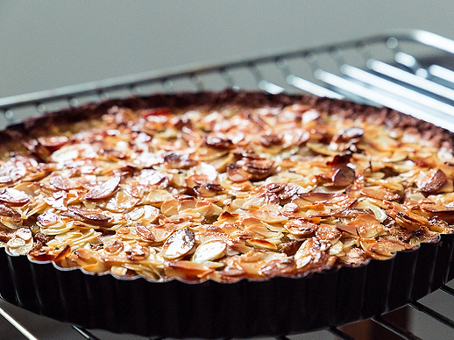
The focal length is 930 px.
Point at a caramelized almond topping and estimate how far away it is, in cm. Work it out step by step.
Pixel: (103, 189)
Endpoints: (86, 199), (120, 180)
Apparent span = sqrt((120 - 86)**2 + (199 - 180)**2) = 39 px
Real span ~ 2.0 cm
Depth = focal length * real span / apparent span = 930 * 2.0 / 39 = 47.7 cm
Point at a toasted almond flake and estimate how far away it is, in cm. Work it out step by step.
Pixel: (386, 249)
Endpoints: (365, 251), (410, 245)
Apparent span = sqrt((410 - 365)**2 + (251 - 245)**2) = 45 px
Real span ~ 2.0 cm
Depth = focal length * real span / apparent span = 930 * 2.0 / 45 = 41.3 cm
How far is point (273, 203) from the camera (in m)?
0.46
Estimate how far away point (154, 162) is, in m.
0.50
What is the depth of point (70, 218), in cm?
44.7
